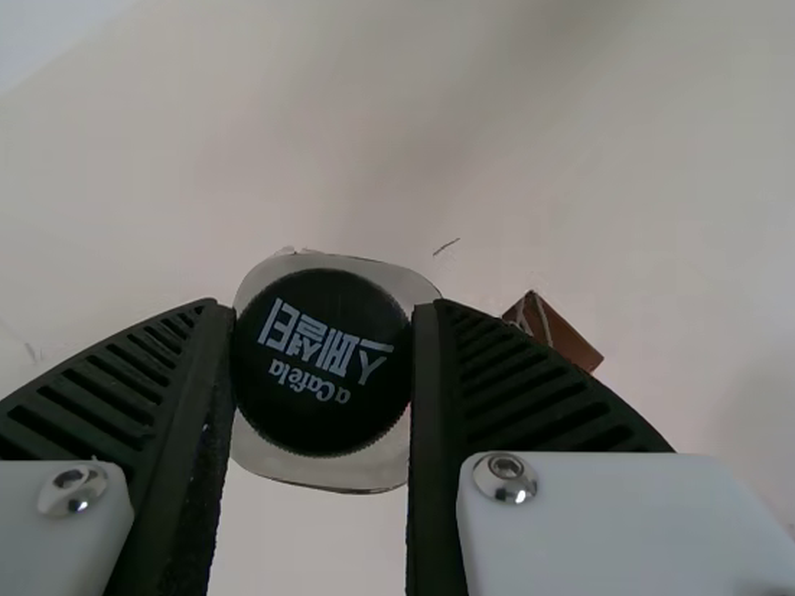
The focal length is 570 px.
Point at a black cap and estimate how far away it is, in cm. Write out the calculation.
Pixel: (323, 336)
Edge pixels: (321, 269), (321, 455)
Size in pixels = 455 - 269 = 186 px
True size ≈ 3.8 cm
Distance = focal length * true size / size in pixels = 570 * 3.8 / 186 = 11.6 cm
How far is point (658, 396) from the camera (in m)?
0.328
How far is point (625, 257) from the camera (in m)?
0.356
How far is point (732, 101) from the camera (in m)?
0.387
